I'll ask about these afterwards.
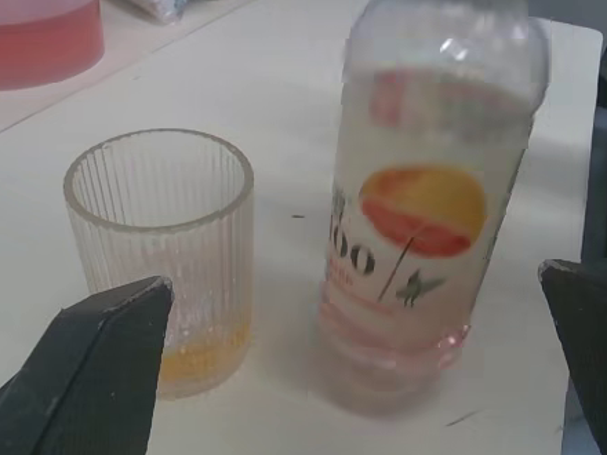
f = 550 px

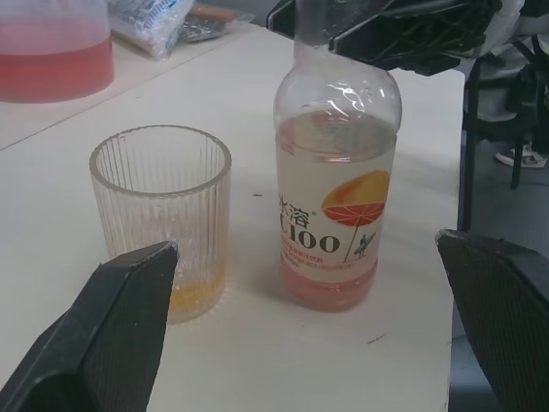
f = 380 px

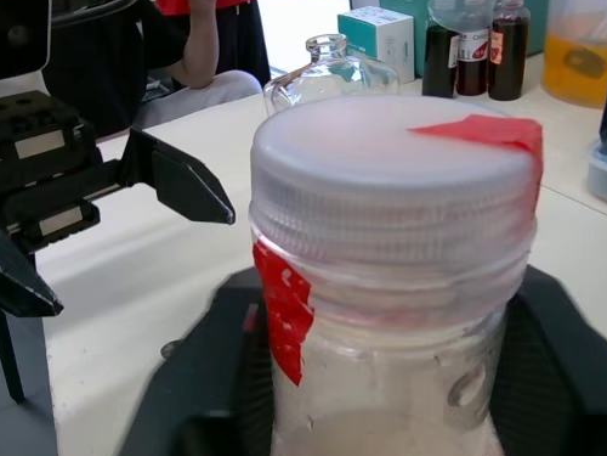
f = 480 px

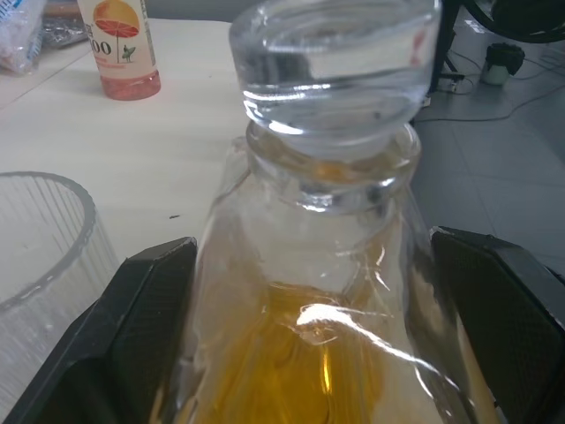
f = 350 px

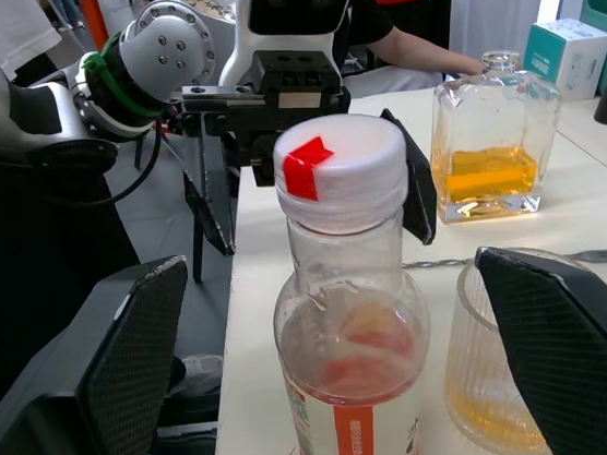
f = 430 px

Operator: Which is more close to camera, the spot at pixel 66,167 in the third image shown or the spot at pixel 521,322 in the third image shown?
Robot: The spot at pixel 521,322 in the third image shown
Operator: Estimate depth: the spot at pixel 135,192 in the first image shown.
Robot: 22.2 centimeters
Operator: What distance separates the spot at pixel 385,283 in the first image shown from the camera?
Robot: 18.9 centimeters
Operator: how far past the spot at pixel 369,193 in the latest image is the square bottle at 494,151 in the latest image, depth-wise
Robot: 26.7 centimeters
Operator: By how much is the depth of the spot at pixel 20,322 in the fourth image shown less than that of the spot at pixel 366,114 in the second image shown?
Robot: 7.7 centimeters
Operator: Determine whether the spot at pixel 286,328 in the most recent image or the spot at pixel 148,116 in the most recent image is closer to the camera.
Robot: The spot at pixel 286,328 in the most recent image
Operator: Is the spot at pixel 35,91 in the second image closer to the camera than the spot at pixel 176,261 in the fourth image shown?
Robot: No
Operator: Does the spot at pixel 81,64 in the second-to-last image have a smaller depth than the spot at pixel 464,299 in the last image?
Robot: No
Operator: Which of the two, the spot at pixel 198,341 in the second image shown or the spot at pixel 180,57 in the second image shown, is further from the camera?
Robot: The spot at pixel 180,57 in the second image shown
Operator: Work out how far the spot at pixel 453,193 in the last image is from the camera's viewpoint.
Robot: 39.6 centimeters
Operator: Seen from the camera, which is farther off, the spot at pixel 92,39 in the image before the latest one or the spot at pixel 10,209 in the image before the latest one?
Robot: The spot at pixel 92,39 in the image before the latest one
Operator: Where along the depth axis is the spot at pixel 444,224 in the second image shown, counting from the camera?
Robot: 31.3 centimeters
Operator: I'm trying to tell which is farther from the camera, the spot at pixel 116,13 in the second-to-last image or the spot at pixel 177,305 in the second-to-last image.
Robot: The spot at pixel 116,13 in the second-to-last image
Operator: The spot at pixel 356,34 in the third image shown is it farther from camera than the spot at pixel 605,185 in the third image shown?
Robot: Yes
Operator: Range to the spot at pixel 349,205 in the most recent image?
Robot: 10.9 centimeters
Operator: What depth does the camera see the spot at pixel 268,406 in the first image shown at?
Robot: 22.7 centimeters
